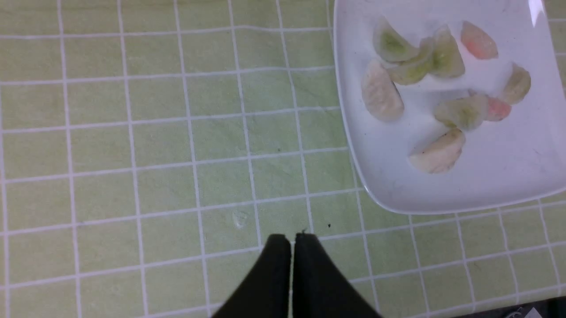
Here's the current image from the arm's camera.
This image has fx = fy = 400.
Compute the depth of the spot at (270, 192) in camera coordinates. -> 35.4 cm or so.
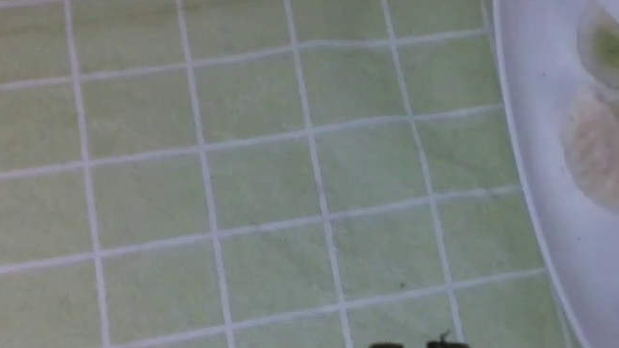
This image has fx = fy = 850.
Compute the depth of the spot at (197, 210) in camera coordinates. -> 37.9 cm or so.
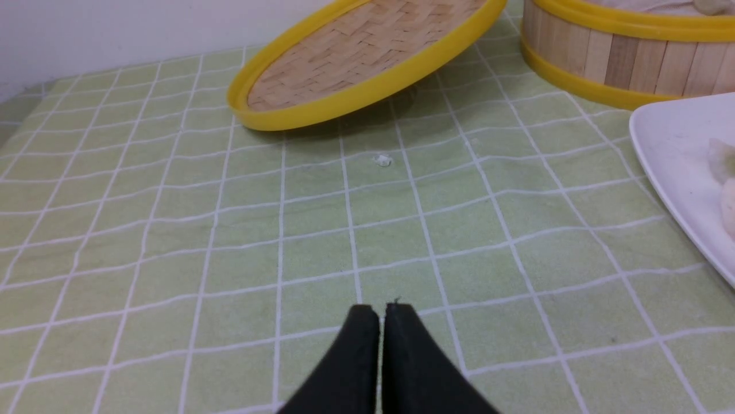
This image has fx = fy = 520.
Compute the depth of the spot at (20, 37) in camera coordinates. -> 59.4 cm or so.
